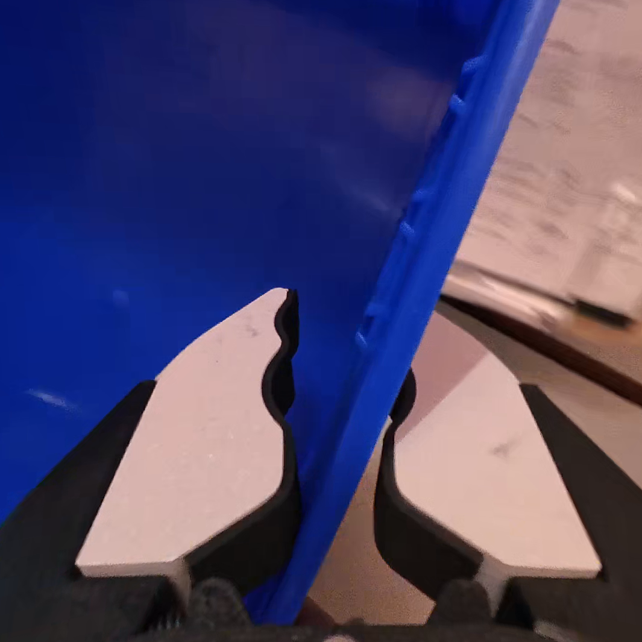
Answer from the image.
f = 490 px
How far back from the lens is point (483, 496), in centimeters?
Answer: 7.1 cm
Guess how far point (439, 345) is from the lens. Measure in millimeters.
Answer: 104 mm
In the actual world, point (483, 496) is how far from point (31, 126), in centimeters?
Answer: 23.0 cm
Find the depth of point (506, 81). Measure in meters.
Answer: 0.083 m
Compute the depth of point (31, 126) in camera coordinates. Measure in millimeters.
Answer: 212 mm
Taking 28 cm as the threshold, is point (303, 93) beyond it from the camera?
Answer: nope
